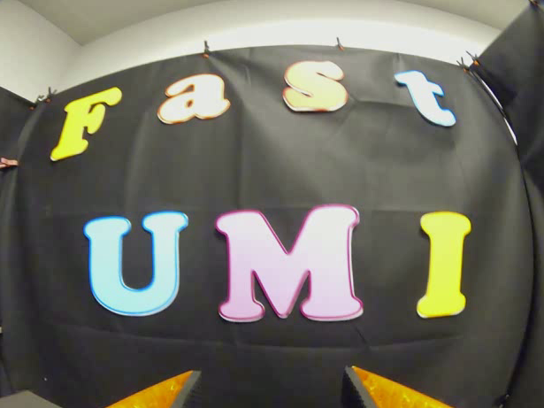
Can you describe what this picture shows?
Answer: Colourful letters spelling "Fast UMI" are fixed to a hanging black cloth, with two orange-and-black gripper fingers poking in at the bottom.
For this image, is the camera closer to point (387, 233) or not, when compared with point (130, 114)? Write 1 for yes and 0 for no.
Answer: 1
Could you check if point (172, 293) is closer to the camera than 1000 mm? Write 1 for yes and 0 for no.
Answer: 1
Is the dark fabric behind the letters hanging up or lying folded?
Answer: It is hanging up, spread out like a backdrop.
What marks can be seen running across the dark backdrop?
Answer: Faint creases and wrinkles
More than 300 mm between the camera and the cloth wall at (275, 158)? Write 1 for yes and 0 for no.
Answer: 1
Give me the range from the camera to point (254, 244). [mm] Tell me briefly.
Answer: Its depth is about 661 mm.
